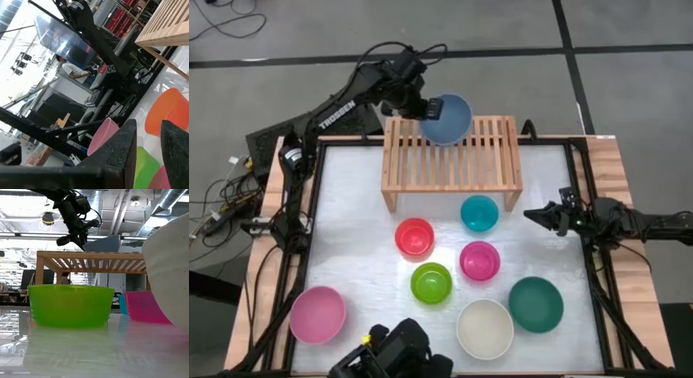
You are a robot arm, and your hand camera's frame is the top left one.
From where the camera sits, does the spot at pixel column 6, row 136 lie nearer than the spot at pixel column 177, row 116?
no
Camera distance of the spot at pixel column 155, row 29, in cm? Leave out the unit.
30.9
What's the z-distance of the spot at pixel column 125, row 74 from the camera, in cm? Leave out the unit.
74.1
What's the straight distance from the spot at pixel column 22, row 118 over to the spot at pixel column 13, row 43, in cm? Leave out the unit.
339.3
